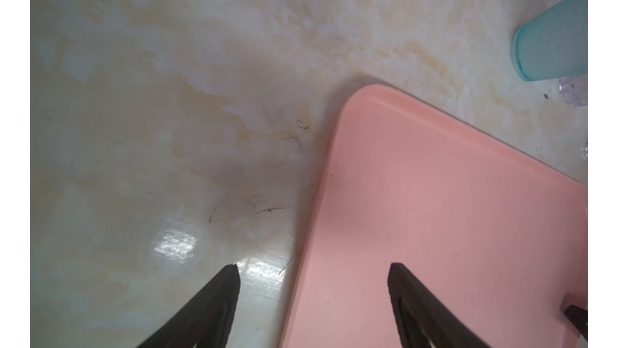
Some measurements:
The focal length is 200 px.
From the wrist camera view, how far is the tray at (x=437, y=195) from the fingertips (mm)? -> 144 millimetres
